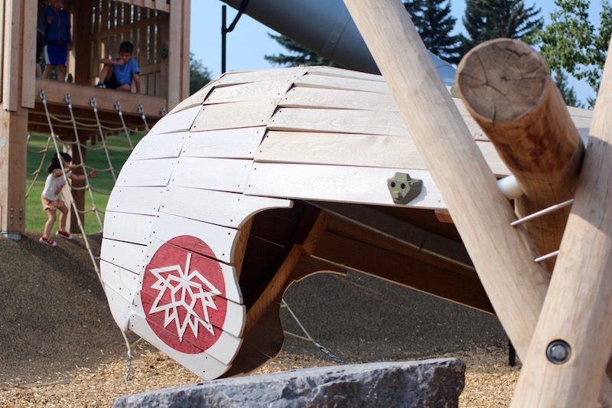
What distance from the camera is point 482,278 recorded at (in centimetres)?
214

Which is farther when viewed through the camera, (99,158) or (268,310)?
(99,158)

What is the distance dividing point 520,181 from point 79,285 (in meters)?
6.58

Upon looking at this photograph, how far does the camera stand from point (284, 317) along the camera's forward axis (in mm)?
8375

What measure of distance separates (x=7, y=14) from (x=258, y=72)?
4.67 metres

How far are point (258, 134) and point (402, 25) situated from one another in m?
1.24

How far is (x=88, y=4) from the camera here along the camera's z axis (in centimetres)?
984

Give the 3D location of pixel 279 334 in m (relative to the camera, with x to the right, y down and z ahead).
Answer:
(-0.18, 0.89, 4.68)

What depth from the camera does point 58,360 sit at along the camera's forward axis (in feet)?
20.8

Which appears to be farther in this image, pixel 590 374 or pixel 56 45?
pixel 56 45

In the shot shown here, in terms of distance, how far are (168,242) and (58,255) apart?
481 cm

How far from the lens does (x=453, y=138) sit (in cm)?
225

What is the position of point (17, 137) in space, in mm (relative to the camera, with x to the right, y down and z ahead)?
(-3250, -749, 7711)

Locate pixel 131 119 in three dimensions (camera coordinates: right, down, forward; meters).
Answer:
(-2.24, -1.08, 8.80)

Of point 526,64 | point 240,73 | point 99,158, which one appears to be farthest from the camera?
point 99,158

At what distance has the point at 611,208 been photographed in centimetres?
198

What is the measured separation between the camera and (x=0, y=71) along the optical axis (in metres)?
7.70

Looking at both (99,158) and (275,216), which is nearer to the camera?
(275,216)

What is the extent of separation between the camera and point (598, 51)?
10398 mm

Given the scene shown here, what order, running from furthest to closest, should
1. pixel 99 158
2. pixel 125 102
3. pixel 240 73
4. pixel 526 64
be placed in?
pixel 99 158 > pixel 125 102 > pixel 240 73 > pixel 526 64

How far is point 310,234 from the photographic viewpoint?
4.70 m

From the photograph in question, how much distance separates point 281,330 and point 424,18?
23880mm

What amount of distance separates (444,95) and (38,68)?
274 inches
